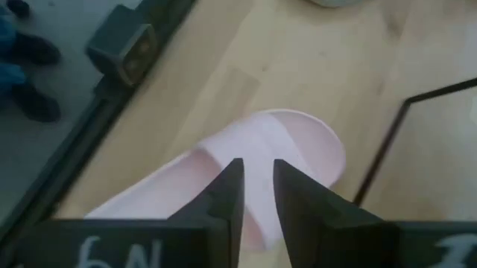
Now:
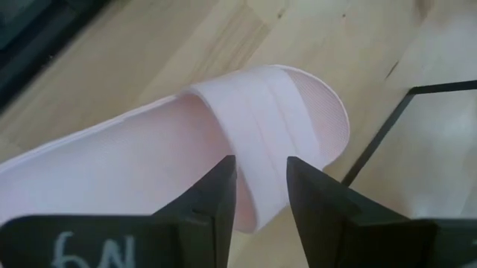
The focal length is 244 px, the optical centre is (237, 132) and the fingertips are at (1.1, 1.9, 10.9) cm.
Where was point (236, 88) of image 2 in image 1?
[233, 138]
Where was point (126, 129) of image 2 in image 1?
[158, 182]
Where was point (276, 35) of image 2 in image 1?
[265, 85]
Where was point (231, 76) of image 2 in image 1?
[228, 128]
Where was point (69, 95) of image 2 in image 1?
[116, 164]
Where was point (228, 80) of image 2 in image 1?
[226, 132]
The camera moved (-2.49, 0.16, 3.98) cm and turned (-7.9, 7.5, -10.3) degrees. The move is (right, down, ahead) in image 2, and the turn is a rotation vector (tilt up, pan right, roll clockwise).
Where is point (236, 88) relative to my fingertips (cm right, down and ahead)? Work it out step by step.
Match in image 1: (233, 138)
Lens distortion: small
Without the rotation = (233, 138) rotated by (7.9, -7.5, 10.3) degrees = (203, 101)
Shift in x = 203 - 236 = -33 px
Pixels from centre = 203 - 237 = -34 px
Depth = (focal length * move right - pixels from centre * move ahead) / shift = (244 * (-2.49) - (-34) * 3.98) / (-33) = (-607.56 - (-135.32)) / (-33) = -472.24 / (-33) = 14.3 cm
Right of the camera = (x - centre x) * depth / focal length = (236 - 237) * 14.3 / 244 = -0.1 cm
Down from the camera = (y - centre y) * depth / focal length = (88 - 132) * 14.3 / 244 = -2.6 cm
Offset = (right, down, depth) - fingertips = (-0.1, -2.6, 14.3) - (1.1, 1.9, 10.9) = (-1.2, -4.5, 3.4) cm
Would the fingertips close on that exact spot? no
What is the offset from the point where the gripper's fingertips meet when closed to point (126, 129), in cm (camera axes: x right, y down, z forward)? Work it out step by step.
Match in image 1: (158, 182)
Lens distortion: small
Without the rotation = (158, 182) rotated by (7.9, -7.5, 10.3) degrees = (117, 131)
Shift in x = 117 - 126 = -9 px, too small to triangulate
Estimated depth ≈ 14.8 cm
Right of the camera = (x - centre x) * depth / focal length = (126 - 237) * 14.8 / 244 = -6.7 cm
Down from the camera = (y - centre y) * depth / focal length = (129 - 132) * 14.8 / 244 = -0.2 cm
Offset = (right, down, depth) - fingertips = (-6.7, -0.2, 14.8) - (1.1, 1.9, 10.9) = (-7.8, -2.1, 3.9) cm
Would the fingertips close on that exact spot? no
